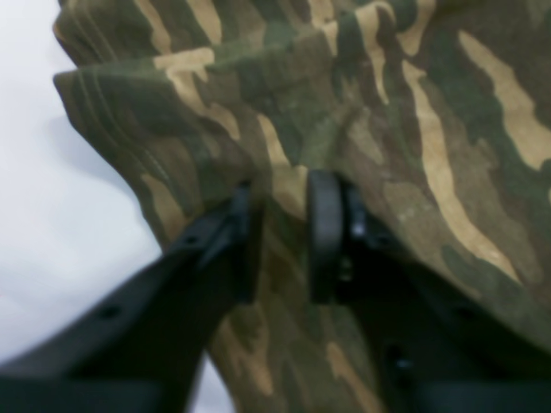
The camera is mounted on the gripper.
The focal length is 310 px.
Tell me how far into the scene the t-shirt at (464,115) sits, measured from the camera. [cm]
From where the picture was taken, the t-shirt at (464,115) is about 11.4 cm away.
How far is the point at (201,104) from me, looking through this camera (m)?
The estimated depth of the point at (201,104) from the camera is 0.127 m.
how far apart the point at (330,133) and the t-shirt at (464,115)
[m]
The distance separating the point at (330,133) and the t-shirt at (464,115) is roughly 0.051 m.
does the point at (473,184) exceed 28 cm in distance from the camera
no
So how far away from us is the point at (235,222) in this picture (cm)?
The distance between the lens and the point at (235,222) is 9.5 cm.
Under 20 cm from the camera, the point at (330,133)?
yes
